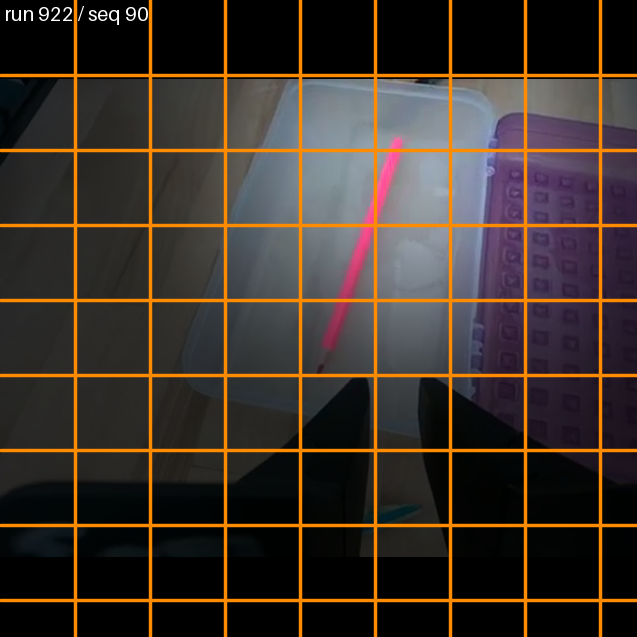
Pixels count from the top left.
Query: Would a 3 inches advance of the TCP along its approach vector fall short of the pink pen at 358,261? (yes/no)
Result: yes
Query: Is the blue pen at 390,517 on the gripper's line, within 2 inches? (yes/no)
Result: no
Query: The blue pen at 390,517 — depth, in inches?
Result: around 7.9 inches
